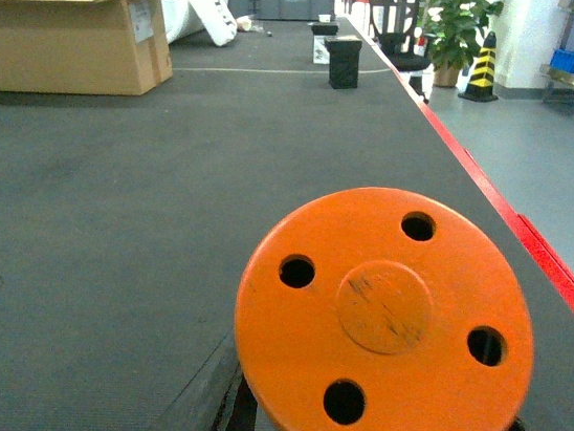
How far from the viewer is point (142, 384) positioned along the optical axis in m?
0.364

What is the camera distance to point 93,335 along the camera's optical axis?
16.30 inches

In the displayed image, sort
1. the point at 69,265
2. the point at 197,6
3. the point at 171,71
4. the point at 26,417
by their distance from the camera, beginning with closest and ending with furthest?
the point at 26,417
the point at 69,265
the point at 171,71
the point at 197,6

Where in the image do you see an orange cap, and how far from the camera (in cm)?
(384, 321), 6.4 cm

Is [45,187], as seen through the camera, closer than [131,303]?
No

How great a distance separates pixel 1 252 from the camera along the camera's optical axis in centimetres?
54.3

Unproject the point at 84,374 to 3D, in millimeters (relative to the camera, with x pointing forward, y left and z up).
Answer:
(374, 181, -143)

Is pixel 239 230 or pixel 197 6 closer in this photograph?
pixel 239 230

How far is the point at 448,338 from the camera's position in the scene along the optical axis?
6.3 cm

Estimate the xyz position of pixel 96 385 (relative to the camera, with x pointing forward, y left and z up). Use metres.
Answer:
(0.364, 0.165, -0.148)

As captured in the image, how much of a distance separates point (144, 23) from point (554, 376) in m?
1.227

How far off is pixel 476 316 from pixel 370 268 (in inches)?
0.70

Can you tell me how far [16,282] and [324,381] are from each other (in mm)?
532

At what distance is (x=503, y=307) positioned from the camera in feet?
0.211

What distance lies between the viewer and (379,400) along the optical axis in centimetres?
6.1

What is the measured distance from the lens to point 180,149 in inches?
33.59

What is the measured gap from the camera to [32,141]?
0.892 m

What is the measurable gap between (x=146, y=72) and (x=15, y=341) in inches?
37.77
